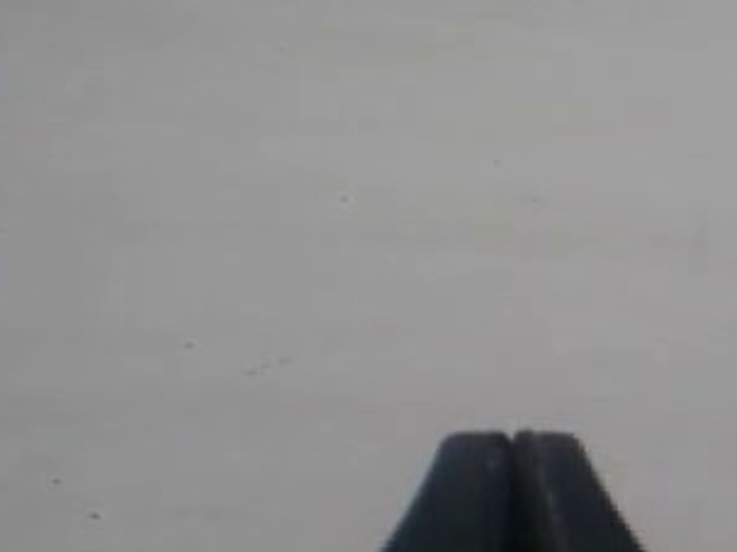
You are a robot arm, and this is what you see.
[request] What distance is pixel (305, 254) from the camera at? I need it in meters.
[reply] 0.42 m or so.
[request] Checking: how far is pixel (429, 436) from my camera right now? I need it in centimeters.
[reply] That's 36 cm.
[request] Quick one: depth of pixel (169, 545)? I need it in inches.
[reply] I'd say 13 in.
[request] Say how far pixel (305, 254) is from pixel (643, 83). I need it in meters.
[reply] The distance is about 0.20 m.
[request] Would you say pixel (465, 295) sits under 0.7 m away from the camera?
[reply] Yes.
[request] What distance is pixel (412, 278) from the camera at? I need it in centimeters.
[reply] 41 cm from the camera.
